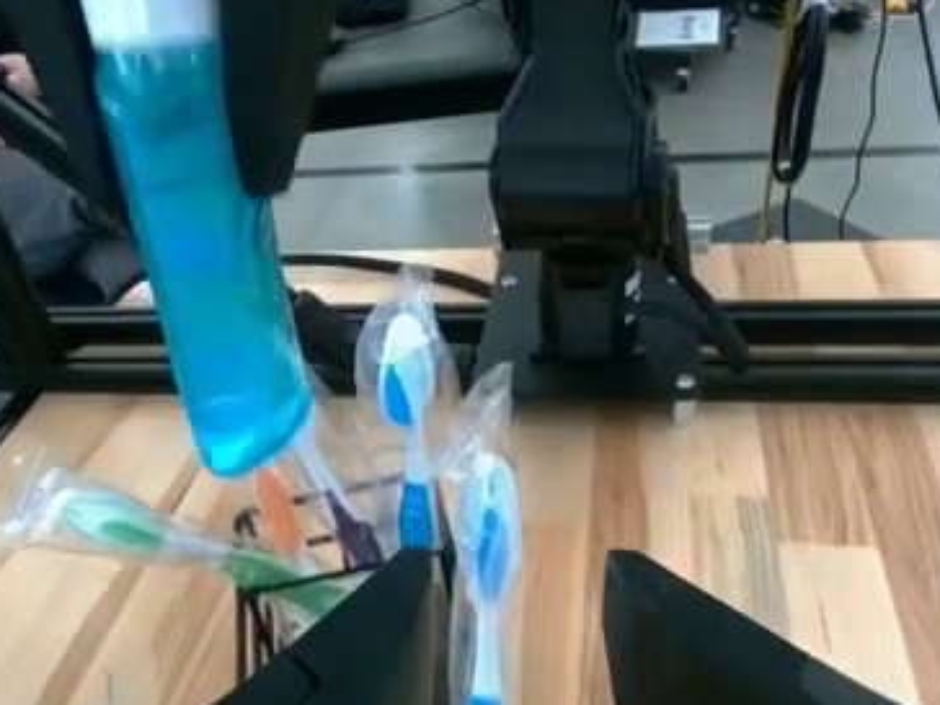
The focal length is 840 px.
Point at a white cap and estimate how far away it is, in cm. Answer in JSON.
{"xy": [148, 19], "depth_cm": 11.3}
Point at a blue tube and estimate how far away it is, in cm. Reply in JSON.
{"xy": [200, 220], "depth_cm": 12.8}
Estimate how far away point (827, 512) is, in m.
0.401
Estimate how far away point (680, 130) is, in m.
2.688
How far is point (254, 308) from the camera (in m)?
0.140
